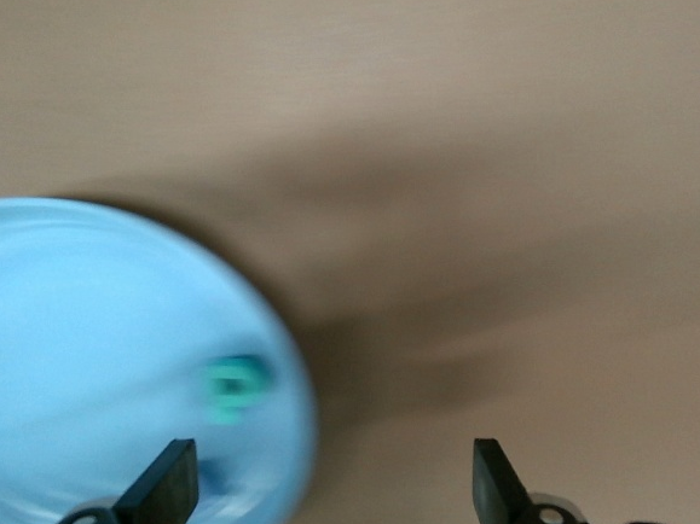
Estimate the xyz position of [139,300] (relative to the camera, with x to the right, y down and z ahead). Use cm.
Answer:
(-9.2, 1.7, 20.6)

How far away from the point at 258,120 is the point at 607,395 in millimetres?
211

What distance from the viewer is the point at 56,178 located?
196 millimetres

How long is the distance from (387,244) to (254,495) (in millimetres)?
136

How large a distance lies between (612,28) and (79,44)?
20.7 cm

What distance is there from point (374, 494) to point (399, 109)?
192mm

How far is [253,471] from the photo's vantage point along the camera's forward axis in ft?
0.73

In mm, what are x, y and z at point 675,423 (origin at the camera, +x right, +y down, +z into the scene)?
(169, 84, 234)

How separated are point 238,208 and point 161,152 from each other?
0.04 m

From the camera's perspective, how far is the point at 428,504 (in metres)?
0.24

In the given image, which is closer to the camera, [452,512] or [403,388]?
[403,388]

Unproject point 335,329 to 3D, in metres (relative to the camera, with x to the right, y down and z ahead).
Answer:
(-0.007, 0.031, 0.216)

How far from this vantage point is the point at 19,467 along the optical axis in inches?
8.99

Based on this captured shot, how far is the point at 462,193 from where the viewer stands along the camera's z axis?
20.0 cm

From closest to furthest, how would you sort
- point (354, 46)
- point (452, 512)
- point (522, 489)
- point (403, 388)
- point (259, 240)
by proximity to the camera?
1. point (522, 489)
2. point (354, 46)
3. point (259, 240)
4. point (403, 388)
5. point (452, 512)

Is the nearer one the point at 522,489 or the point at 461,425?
the point at 522,489

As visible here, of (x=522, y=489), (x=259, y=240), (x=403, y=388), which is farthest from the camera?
(x=403, y=388)

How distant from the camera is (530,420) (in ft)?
0.76

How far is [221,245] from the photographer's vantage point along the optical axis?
204 mm

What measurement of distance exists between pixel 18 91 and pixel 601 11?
229 mm

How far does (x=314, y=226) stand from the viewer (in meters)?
0.20

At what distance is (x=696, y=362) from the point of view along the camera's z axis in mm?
225

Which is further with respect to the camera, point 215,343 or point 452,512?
point 452,512
